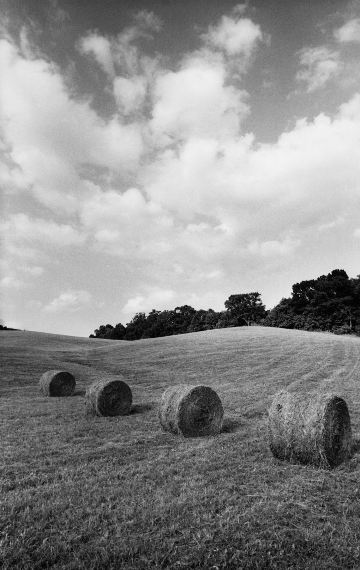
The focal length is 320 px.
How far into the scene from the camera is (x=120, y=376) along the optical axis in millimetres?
26391

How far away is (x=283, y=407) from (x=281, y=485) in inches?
89.3

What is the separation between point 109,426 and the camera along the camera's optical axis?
38.6ft

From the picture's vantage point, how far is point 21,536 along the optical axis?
480cm

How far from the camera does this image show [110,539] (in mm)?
4859

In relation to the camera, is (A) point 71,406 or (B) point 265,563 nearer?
(B) point 265,563

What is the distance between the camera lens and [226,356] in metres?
34.0

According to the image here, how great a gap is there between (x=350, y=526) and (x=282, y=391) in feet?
14.7

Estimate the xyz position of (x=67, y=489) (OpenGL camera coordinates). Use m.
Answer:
(-2.23, -4.04, -6.32)

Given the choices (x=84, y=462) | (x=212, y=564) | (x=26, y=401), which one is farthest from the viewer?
(x=26, y=401)

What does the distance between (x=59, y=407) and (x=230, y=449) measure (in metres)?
9.55

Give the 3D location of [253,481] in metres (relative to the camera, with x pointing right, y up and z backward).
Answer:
(1.58, -4.22, -6.86)

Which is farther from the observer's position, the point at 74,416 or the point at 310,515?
the point at 74,416

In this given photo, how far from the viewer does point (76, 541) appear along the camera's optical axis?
15.7 ft

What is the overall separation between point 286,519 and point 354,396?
518 inches

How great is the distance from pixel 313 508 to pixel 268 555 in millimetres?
1720

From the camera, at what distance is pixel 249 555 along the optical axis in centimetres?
460

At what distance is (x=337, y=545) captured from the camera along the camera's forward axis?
4816 millimetres

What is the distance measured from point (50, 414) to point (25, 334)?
190 feet

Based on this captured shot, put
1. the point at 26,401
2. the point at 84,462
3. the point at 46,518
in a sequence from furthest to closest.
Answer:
the point at 26,401 → the point at 84,462 → the point at 46,518

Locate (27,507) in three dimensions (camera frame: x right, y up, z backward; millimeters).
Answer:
(-2660, -3865, -5559)

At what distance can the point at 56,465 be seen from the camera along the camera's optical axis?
763 centimetres

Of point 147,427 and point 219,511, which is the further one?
point 147,427
